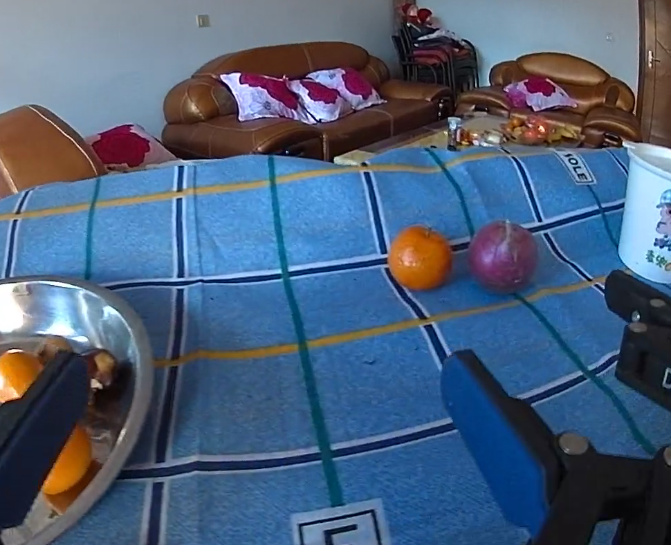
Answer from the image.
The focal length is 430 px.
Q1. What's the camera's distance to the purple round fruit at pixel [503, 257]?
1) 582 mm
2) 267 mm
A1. 2

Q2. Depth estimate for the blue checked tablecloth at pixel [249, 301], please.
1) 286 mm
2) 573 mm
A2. 1

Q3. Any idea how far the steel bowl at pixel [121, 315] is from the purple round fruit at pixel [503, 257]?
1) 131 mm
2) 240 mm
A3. 2

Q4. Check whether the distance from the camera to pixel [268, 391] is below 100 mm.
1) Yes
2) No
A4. 2

